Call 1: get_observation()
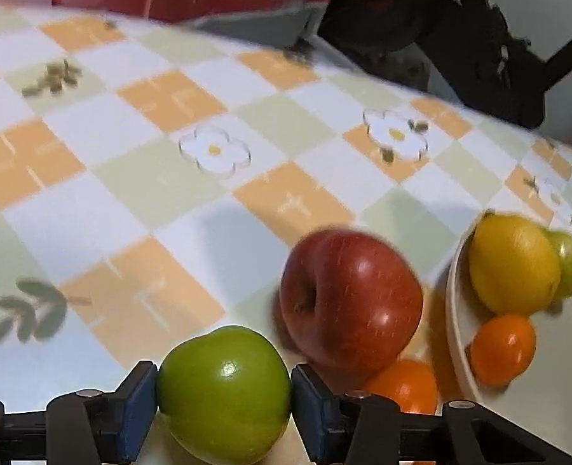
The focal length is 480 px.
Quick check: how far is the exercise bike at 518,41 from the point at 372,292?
38.7 inches or so.

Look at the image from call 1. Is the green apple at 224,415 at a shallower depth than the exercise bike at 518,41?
yes

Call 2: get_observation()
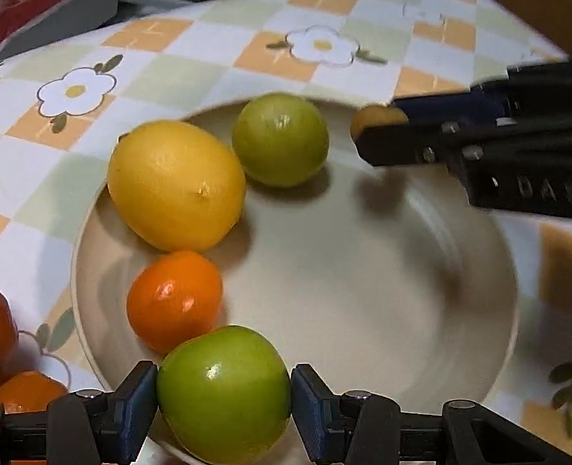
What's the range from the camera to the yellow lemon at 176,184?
Its depth is about 7.2 inches.

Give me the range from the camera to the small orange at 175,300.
The small orange at 175,300 sits about 6.8 inches away.

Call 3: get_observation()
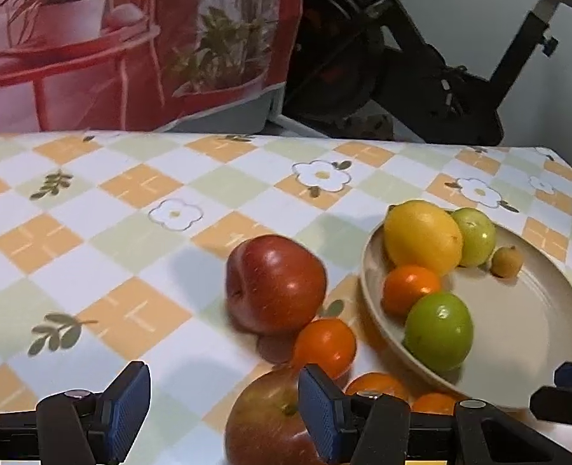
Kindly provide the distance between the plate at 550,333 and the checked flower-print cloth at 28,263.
Just about 16.0 inches.

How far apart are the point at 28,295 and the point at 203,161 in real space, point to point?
Around 8.7 inches.

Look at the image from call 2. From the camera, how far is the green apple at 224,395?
Looks like 5.1 inches.

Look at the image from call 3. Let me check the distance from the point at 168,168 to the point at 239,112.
roughly 36.1 inches

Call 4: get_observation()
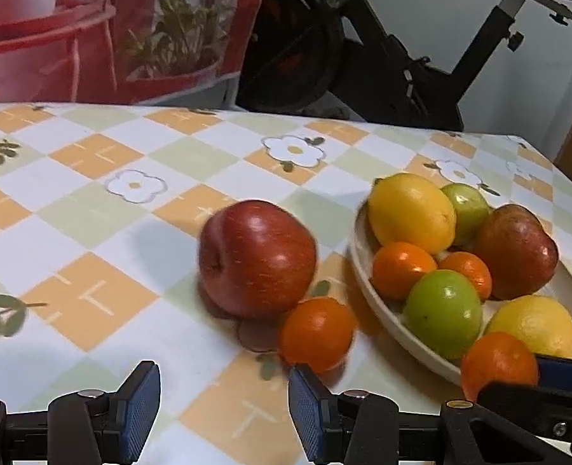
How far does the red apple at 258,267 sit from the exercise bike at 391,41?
approx 38.0 inches

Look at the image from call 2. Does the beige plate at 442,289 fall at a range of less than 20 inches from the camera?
yes

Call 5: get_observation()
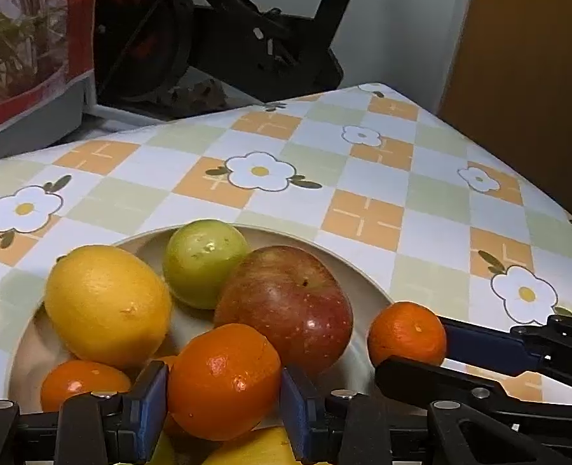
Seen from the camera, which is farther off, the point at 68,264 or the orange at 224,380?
The point at 68,264, I'd say.

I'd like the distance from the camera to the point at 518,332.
Depth: 7.7 inches.

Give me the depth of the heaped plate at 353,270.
Somewhere near 10.2 inches.

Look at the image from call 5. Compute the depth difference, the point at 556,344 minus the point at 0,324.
Around -1.6 inches, I think.

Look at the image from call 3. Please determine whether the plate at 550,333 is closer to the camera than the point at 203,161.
yes

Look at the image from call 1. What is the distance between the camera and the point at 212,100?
About 12.4 inches from the camera.

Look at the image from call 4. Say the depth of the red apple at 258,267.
8.7 inches, roughly.

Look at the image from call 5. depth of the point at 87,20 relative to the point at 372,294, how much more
The point at 87,20 sits 31.5 inches further back.

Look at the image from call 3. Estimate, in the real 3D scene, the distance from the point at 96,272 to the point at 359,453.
About 11.1 inches apart.

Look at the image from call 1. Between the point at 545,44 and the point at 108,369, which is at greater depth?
The point at 545,44, by depth.

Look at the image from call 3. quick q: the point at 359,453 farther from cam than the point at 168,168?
no

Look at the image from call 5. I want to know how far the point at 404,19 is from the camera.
It's roughly 48.0 inches from the lens.

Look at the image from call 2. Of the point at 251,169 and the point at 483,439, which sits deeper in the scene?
The point at 251,169, by depth.

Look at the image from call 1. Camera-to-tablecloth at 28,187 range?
Approximately 8.8 inches.

